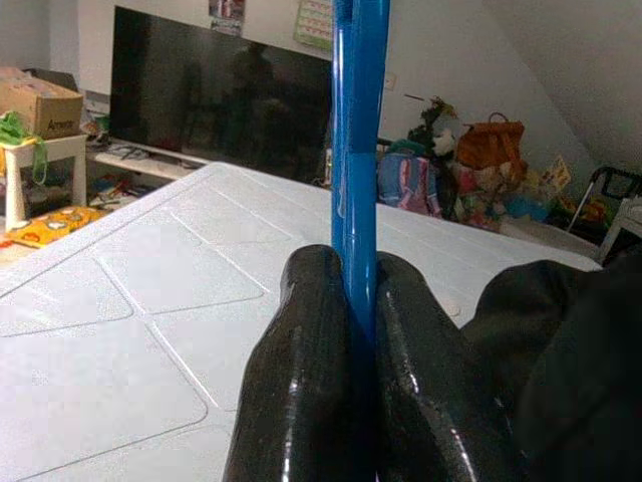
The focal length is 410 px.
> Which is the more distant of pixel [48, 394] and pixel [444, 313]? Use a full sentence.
Of pixel [48, 394] and pixel [444, 313], the camera is farther from pixel [48, 394].
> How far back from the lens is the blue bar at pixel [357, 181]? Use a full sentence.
The blue bar at pixel [357, 181] has a depth from the camera of 79 millimetres.
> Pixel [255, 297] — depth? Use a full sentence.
Relative to the camera, pixel [255, 297] sits at a depth of 380 millimetres.
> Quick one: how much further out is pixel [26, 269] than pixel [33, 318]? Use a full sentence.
From the viewpoint, pixel [26, 269] is farther than pixel [33, 318] by approximately 50 millimetres.
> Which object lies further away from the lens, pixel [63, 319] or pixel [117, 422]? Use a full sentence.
Of pixel [63, 319] and pixel [117, 422], the one with the larger depth is pixel [63, 319].
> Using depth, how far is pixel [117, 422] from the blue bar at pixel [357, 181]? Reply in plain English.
Straight-line distance, pixel [117, 422] to the blue bar at pixel [357, 181]: 221 millimetres.
